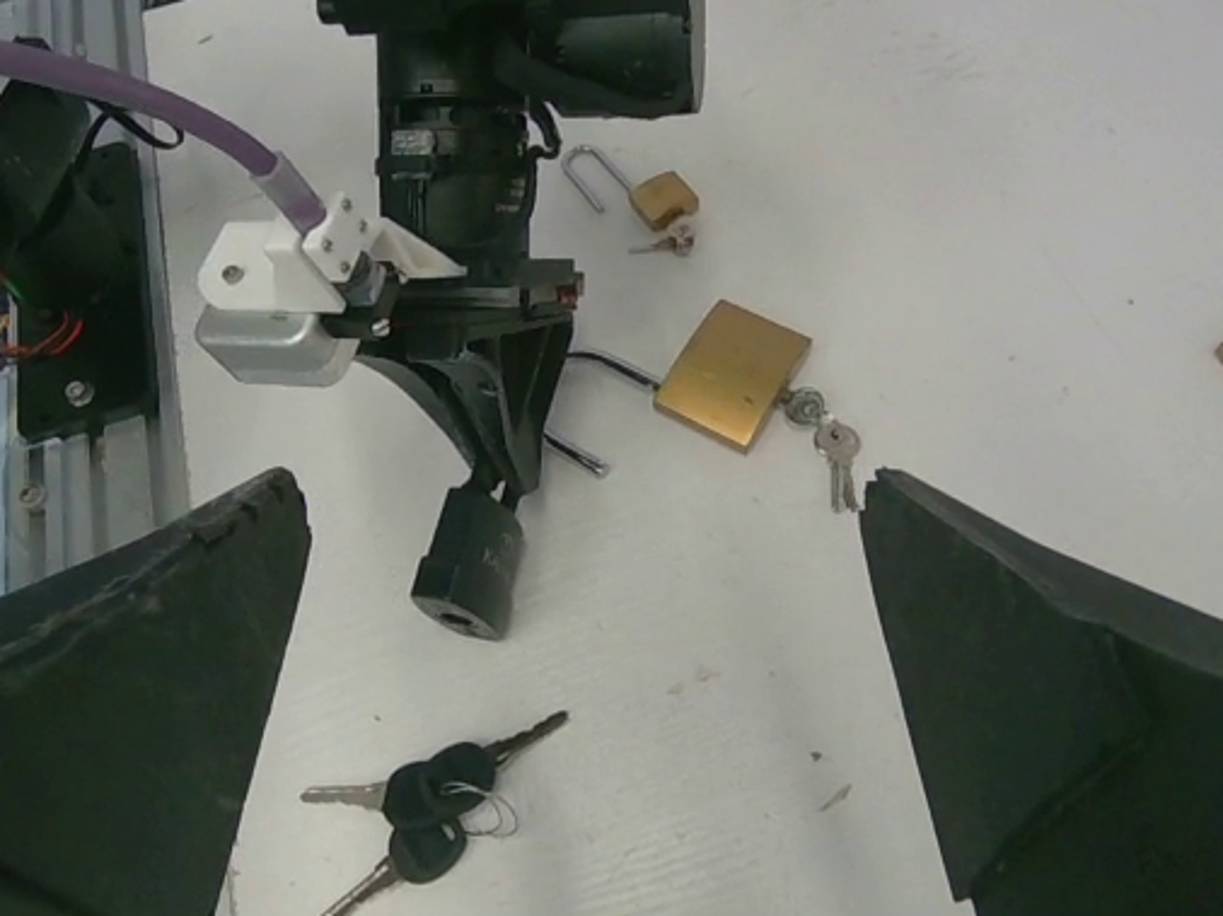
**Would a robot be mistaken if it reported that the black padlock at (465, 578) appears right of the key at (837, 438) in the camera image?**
yes

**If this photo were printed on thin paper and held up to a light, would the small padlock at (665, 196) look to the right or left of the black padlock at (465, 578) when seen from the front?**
right

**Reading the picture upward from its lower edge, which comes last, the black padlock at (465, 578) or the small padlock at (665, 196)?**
the small padlock

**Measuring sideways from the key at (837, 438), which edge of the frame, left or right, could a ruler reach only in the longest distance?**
left

